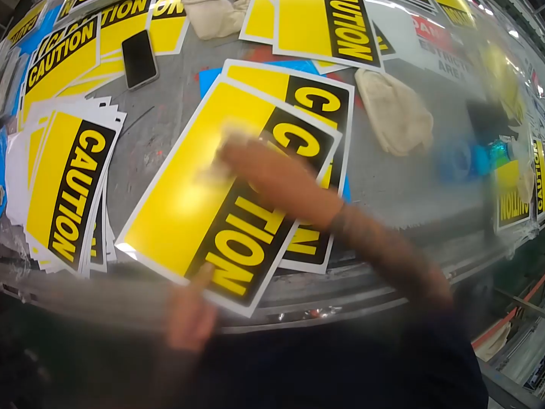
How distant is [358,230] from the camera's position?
319 mm

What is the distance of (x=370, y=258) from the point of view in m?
0.319

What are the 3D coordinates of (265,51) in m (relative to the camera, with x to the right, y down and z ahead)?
(-0.008, -0.304, 0.395)

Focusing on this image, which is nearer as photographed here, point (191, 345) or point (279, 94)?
point (191, 345)

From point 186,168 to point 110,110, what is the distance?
0.797ft

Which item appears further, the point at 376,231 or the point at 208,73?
the point at 208,73

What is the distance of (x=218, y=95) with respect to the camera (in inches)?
14.45

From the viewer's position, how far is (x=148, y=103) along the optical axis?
38.6cm

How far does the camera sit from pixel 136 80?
0.370 meters

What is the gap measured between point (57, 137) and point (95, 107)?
12.5cm

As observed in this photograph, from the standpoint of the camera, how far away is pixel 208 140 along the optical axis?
35.9 cm

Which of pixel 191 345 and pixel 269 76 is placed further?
pixel 269 76

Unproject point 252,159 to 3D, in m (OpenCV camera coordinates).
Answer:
(-0.028, -0.063, 0.326)

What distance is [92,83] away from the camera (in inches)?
14.34

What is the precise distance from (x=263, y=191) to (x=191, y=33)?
1.272 feet

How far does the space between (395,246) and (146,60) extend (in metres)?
0.574

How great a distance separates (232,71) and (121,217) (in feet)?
1.141

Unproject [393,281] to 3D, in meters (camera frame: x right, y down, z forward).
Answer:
(0.196, 0.124, 0.326)

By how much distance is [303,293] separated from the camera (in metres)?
0.399

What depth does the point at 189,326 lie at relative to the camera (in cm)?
28.5

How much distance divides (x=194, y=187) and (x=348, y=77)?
366mm
